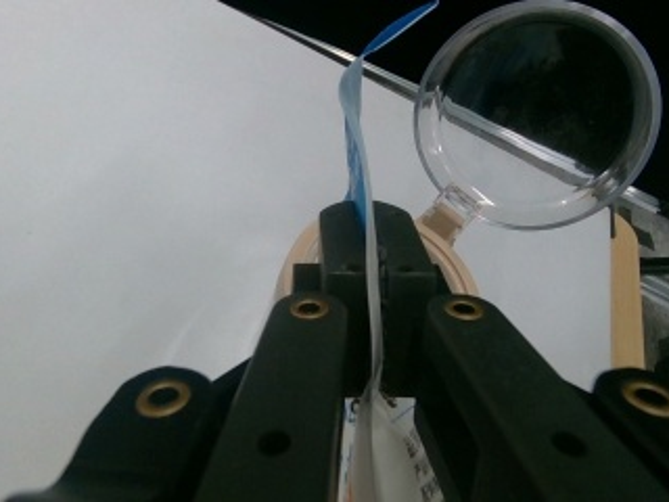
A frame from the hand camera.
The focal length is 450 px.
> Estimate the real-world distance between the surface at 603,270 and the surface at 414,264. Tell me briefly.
roughly 12.9 inches
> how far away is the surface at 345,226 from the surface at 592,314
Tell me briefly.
About 11.4 inches.
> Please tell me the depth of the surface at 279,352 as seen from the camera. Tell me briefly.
Around 2.6 inches.
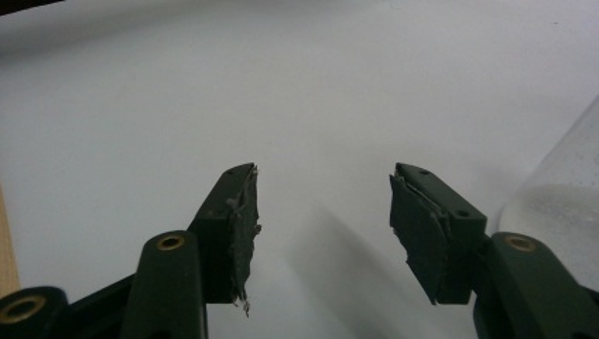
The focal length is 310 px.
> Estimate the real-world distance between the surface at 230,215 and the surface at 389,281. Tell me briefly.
roughly 3.0 inches
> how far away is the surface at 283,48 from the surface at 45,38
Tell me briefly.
About 8.2 inches.
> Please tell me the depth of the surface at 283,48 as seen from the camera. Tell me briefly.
Around 9.3 inches.
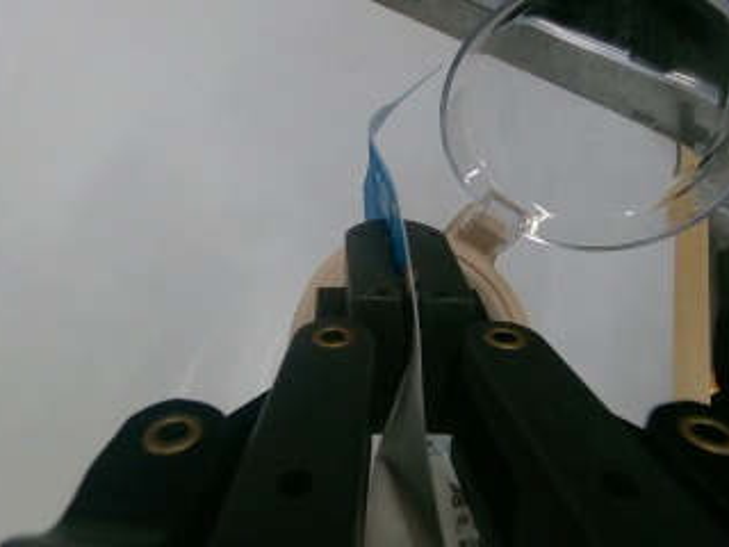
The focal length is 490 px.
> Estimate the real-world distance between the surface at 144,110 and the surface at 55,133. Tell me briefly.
roughly 1.8 inches
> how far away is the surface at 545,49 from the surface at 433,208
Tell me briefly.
About 6.4 inches.
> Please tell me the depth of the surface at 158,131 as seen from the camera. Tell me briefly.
Around 10.4 inches.
